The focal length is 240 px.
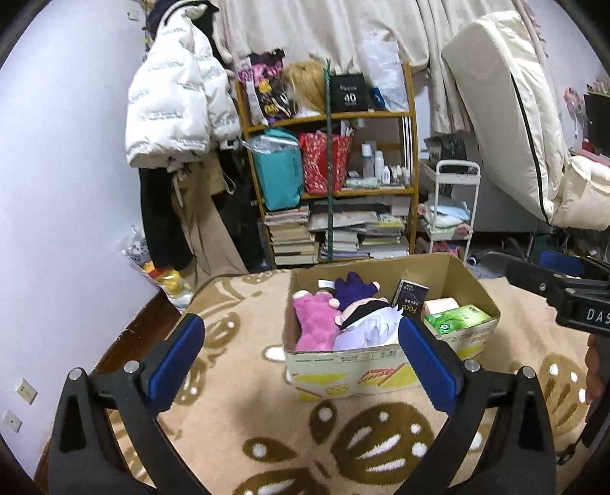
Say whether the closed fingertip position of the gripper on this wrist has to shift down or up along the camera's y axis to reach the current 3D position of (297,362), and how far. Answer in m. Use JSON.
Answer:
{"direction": "down", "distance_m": 0.071}

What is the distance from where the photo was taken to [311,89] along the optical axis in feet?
2.540

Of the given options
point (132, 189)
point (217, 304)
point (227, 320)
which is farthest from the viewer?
point (132, 189)

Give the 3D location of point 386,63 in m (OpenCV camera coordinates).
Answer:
(0.333, -0.723, 0.659)

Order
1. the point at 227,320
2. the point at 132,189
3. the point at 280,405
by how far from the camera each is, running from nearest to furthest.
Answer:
the point at 280,405, the point at 227,320, the point at 132,189

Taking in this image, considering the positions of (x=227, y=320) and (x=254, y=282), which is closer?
(x=227, y=320)

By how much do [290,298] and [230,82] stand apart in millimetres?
912

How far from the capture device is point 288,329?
23.3cm

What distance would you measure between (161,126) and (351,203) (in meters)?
0.807

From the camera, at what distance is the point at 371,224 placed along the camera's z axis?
3.316ft

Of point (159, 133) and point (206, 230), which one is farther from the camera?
point (206, 230)

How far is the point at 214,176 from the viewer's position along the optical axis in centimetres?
93.4

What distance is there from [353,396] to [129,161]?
0.761 m

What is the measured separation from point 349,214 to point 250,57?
0.796m

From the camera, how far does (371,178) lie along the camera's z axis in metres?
0.925

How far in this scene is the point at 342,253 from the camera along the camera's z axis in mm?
1084

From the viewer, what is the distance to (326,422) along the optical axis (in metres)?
0.220

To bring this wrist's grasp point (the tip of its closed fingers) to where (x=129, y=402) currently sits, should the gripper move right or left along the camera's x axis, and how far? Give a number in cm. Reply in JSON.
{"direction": "left", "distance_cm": 5.1}

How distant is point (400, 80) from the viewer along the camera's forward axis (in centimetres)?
68.1

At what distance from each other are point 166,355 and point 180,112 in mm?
737

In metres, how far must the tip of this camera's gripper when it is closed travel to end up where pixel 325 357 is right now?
0.094

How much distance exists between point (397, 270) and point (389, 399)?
0.179 meters

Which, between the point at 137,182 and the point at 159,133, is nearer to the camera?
the point at 159,133

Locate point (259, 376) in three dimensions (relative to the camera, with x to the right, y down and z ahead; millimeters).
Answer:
(-59, 178, 289)

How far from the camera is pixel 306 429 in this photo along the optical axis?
21.3 cm

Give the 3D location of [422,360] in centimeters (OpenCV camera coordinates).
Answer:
(5.0, 4.6, 7.9)

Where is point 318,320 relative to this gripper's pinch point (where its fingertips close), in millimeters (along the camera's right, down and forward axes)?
(21, 51, 141)
